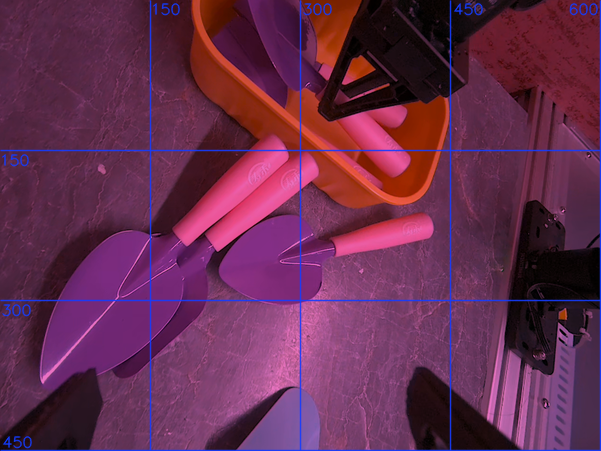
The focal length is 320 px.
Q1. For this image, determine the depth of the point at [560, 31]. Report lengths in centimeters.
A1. 51.5 cm

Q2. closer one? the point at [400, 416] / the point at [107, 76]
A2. the point at [107, 76]

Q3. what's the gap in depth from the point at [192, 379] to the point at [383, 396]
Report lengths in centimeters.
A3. 8.5 cm

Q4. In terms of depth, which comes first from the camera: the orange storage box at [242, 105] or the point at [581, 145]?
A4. the orange storage box at [242, 105]

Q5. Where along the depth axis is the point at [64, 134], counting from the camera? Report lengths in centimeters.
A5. 20.9 cm

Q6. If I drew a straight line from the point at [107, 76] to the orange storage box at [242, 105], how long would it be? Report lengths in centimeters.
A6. 11.2 cm

